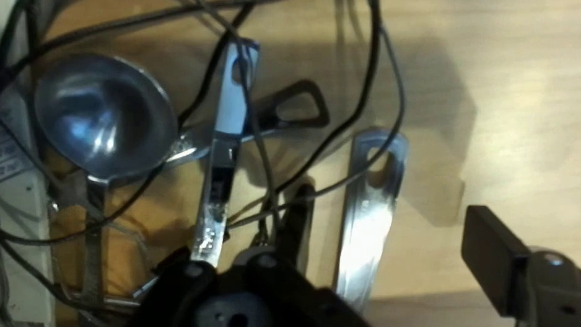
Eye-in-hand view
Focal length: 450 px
Tell me: the shiny silver handle @ 368,211 or the round metal scoop @ 106,115, which is nearer the camera? -> The round metal scoop
Quick one: depth of the surface at 363,78? [inches] -> ~6 in
For this image, determine the depth of the surface at 467,174. [inches] -> ~7 in
distance from camera to the surface at 558,58? [inches] -> ~6 in
For my depth test, please say which of the surface at 526,77 and the surface at 435,211 is the farther object. -> The surface at 435,211
